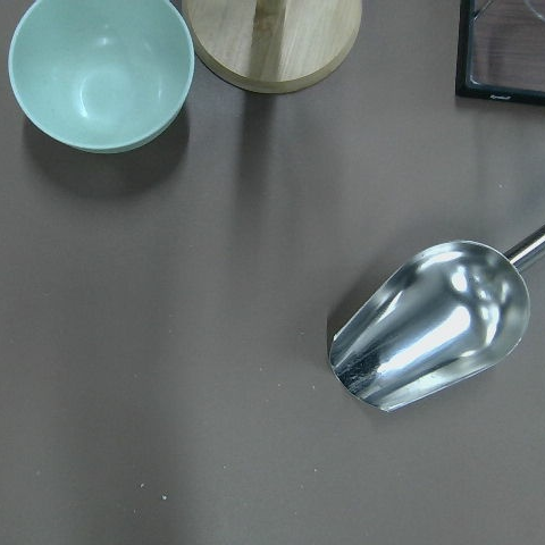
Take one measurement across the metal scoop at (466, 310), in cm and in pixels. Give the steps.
Physical span ≈ 9.6 cm
Endpoints: (437, 245), (491, 366)
Span in the image = sqrt((491 - 437)^2 + (366 - 245)^2) = 133 px
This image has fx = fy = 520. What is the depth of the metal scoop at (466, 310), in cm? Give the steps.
Distance = focal length * physical span / span in the image = 520 * 9.6 / 133 = 37.5 cm
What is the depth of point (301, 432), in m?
0.41
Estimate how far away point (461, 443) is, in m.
0.41
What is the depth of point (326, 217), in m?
0.43
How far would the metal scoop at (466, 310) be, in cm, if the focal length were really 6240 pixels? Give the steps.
Distance = focal length * physical span / span in the image = 6240 * 9.6 / 133 = 450.4 cm
